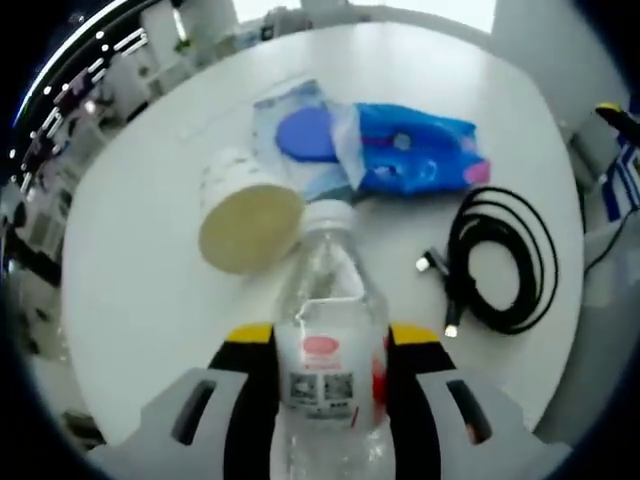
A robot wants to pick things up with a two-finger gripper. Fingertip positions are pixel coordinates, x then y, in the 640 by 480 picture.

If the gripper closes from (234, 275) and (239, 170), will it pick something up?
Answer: No

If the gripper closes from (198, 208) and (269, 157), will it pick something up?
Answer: Yes

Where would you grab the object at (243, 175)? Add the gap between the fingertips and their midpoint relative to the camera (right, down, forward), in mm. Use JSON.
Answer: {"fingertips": [[197, 221], [300, 176]], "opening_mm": 81, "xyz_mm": [-56, -24, 136]}

